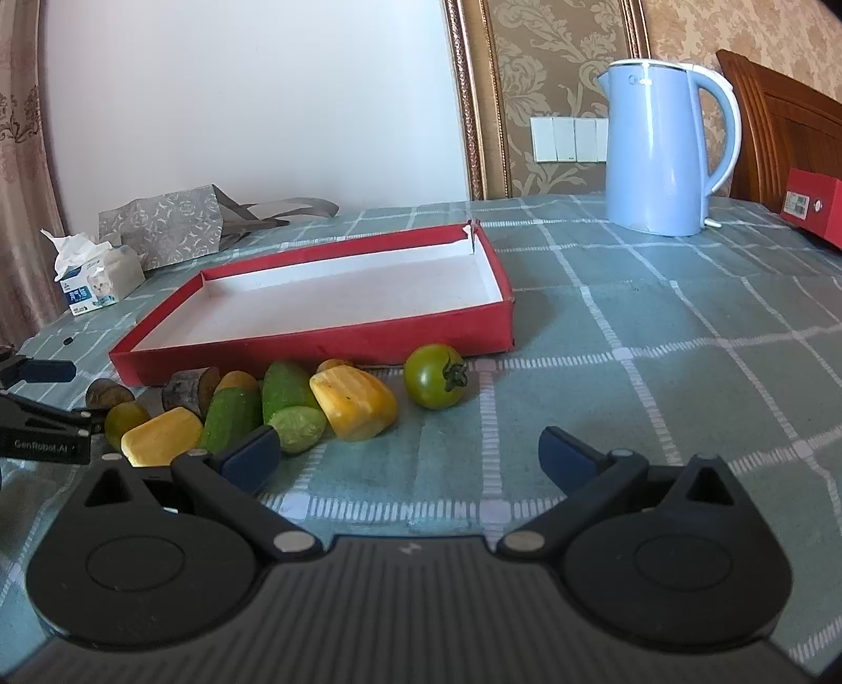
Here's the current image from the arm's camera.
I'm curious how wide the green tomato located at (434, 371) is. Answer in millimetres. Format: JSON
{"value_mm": 33}
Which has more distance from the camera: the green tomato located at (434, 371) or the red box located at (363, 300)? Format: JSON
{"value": "red box"}
